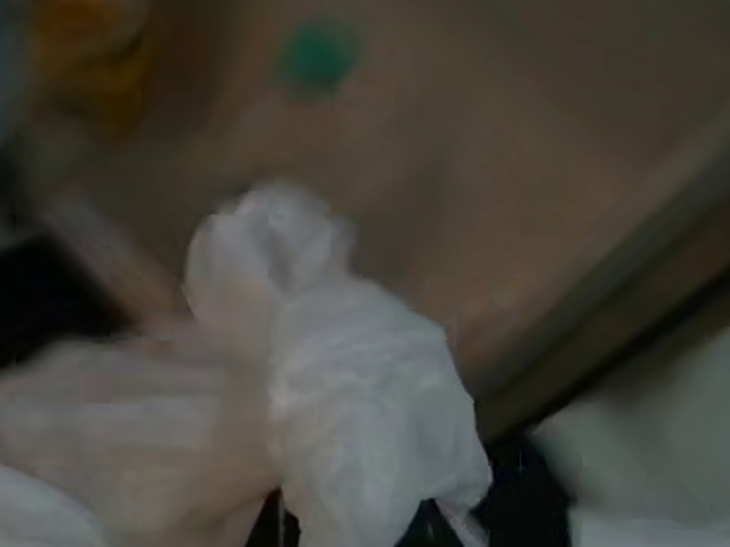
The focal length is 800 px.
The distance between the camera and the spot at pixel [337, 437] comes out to 8.0 cm.
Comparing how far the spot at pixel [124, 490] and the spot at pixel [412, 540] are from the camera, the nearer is the spot at pixel [412, 540].
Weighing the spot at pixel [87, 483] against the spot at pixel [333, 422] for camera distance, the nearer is the spot at pixel [333, 422].
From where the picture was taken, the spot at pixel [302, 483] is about 7.9 cm away.
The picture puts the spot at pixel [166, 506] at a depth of 11.6 cm.
